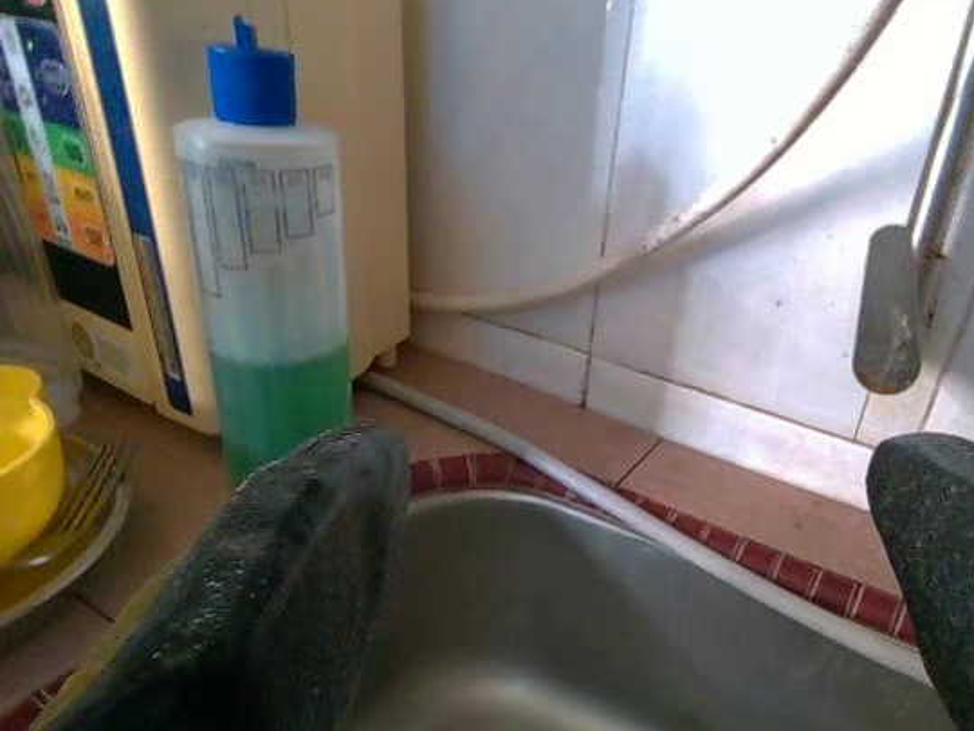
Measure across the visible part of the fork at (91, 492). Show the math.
Actual span ≈ 6.6 cm
Endpoints: (30, 568), (127, 449)
Span in pixels = √((127 - 30)² + (568 - 449)²) = 154 px
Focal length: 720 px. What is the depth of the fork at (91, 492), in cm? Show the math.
Distance from the camera = focal length × actual span / span in pixels = 720 × 6.6 / 154 = 30.9 cm
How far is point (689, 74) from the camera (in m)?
0.361
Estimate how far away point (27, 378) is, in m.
0.324
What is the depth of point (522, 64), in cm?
40.3
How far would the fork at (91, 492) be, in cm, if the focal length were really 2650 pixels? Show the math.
Distance from the camera = focal length × actual span / span in pixels = 2650 × 6.6 / 154 = 113.6 cm
